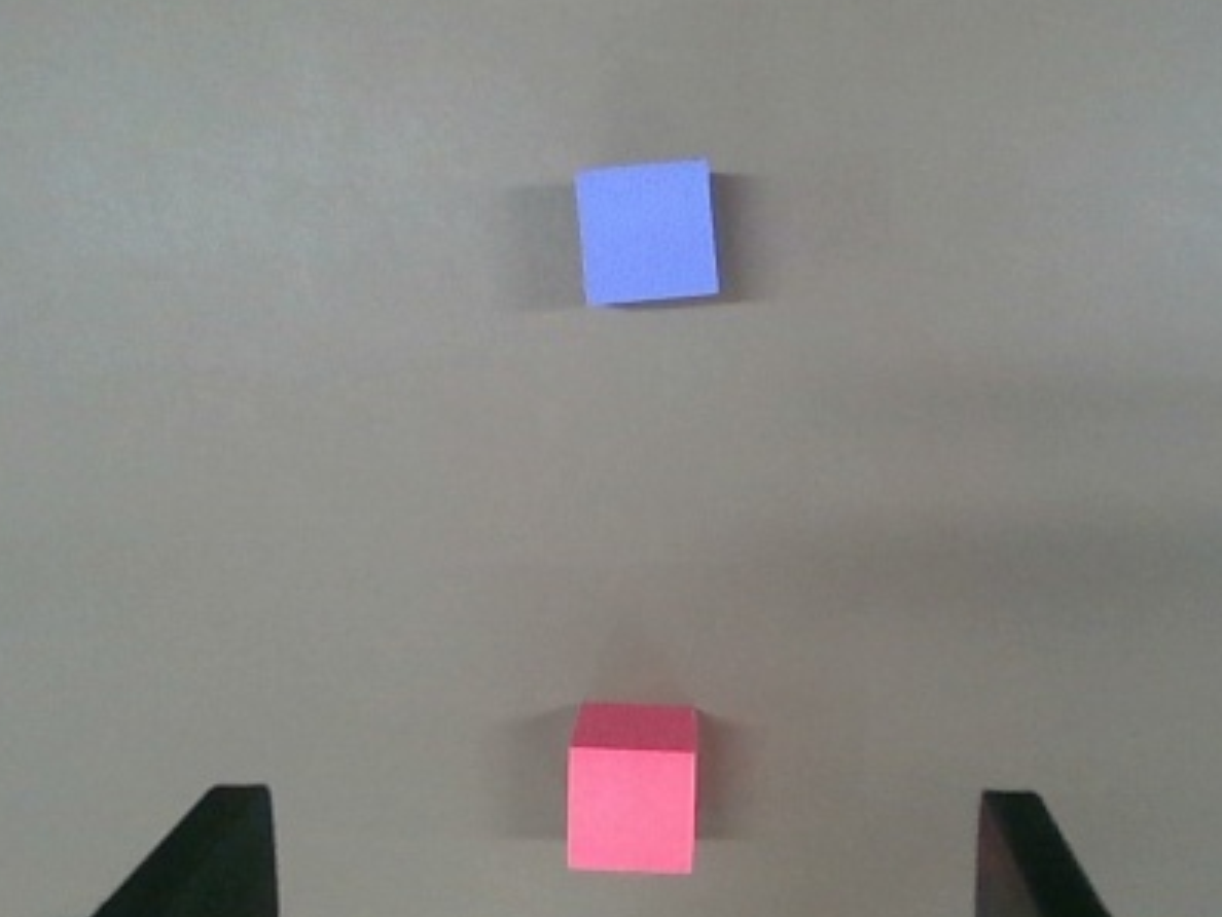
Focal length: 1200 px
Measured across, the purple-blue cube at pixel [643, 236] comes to 6.0 centimetres.
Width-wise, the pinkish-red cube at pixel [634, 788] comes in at 6.3 centimetres.
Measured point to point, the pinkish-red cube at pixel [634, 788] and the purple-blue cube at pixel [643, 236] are 26.1 centimetres apart.
